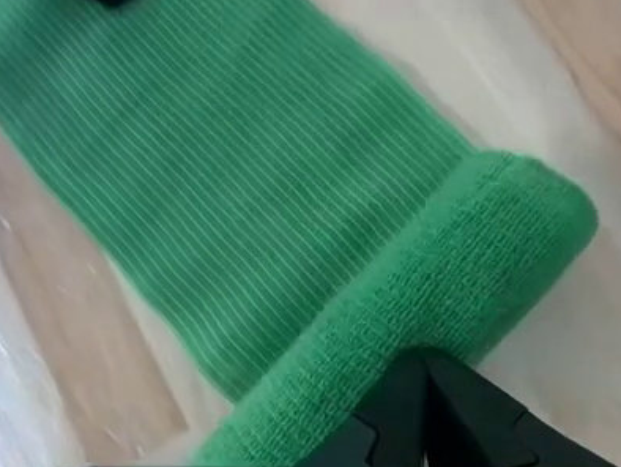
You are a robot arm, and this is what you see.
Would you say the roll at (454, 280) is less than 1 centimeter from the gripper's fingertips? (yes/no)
no

